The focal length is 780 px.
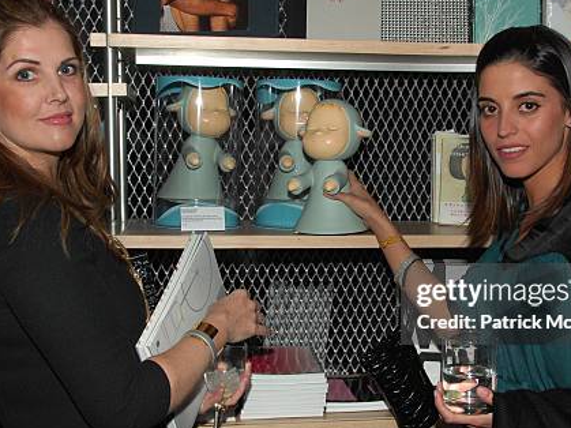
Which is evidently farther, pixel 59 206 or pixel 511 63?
pixel 511 63

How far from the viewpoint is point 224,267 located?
81.0 inches

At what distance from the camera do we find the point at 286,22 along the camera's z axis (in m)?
1.96

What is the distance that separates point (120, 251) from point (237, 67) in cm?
77

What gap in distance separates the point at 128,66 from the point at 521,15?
0.95 m

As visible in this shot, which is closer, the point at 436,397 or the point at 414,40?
the point at 436,397

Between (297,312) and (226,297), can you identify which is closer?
(226,297)

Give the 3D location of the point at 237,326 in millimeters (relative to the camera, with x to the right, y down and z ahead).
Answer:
(-84, 198, 1373)

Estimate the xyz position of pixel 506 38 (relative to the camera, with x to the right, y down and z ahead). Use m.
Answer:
(0.41, -0.32, 1.41)

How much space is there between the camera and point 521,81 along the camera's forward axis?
137 centimetres

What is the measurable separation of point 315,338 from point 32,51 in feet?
3.80

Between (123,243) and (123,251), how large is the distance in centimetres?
29

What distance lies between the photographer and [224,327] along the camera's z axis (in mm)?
1325

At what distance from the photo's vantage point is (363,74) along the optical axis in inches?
80.5

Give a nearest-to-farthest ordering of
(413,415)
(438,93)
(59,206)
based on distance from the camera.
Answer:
1. (59,206)
2. (413,415)
3. (438,93)

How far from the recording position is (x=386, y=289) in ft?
6.85

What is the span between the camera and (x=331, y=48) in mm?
1633

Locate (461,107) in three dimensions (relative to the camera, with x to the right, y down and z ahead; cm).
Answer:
(48, -29, 207)

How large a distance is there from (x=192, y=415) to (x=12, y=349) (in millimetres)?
368

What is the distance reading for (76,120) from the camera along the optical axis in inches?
49.4

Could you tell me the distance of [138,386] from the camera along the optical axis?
1091 millimetres

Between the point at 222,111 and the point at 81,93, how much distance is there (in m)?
0.53

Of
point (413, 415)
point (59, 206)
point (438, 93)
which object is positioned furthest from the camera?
point (438, 93)
